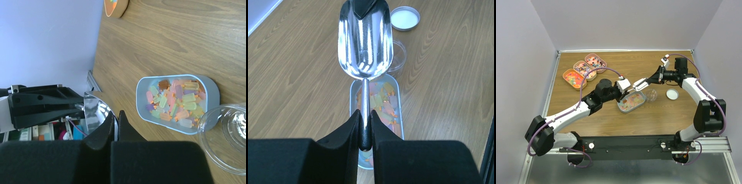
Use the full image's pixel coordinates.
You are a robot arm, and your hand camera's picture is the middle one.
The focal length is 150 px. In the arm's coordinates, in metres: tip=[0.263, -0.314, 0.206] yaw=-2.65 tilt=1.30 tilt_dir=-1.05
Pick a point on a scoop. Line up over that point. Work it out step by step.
Scoop: at (365, 38)
Going straight down, the gripper lands at: (365, 112)
Offset right in the image: about -0.001 m
Offset up in the image: about 0.090 m
Image right, in the arm's axes = (cos(yaw), sin(yaw)) = (cos(-2.65), sin(-2.65)) = (-0.882, -0.472)
Image up, in the arm's axes = (-sin(yaw), cos(yaw)) = (0.472, -0.882)
Move = offset right * image right + offset up * image up = -0.001 * (-0.882, -0.472) + 0.090 * (0.472, -0.882) = (0.043, -0.079) m
Target = tip + move = (0.263, -0.314) + (0.043, -0.079) = (0.306, -0.393) m
Length of the move = sqrt(0.043^2 + (-0.079)^2) = 0.090 m
Lined up to begin with (within 0.02 m)? 0.090 >= 0.02, so no
